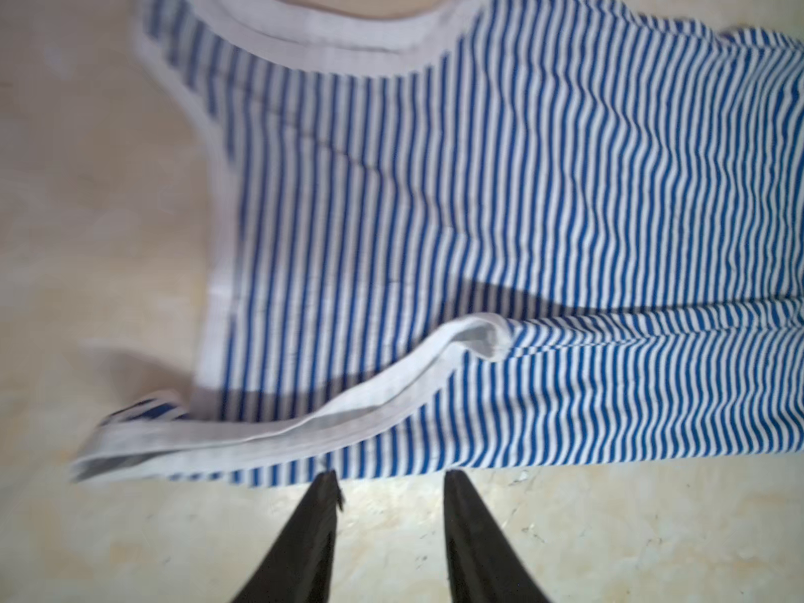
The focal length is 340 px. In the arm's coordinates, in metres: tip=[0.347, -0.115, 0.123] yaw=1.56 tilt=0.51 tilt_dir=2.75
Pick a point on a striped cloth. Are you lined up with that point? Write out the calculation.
Striped cloth: pixel (602, 181)
Where the gripper would land: (346, 391)
Offset right in the image ≈ 0.178 m
Offset up in the image ≈ 0.128 m
Image right, in the arm's axes = (cos(yaw), sin(yaw)) = (cos(1.56), sin(1.56)) = (0.011, 1.000)
Image up, in the arm's axes = (-sin(yaw), cos(yaw)) = (-1.000, 0.011)
Move = offset right × image right + offset up × image up = 0.178 × (0.011, 1.000) + 0.128 × (-1.000, 0.011) = (-0.126, 0.179) m
New position = tip + move = (0.347, -0.115) + (-0.126, 0.179) = (0.221, 0.064) m
Distance to move = √((-0.126)² + 0.179²) = 0.219 m
Lined up (within 0.02 m)? 0.219 ≥ 0.02, so no
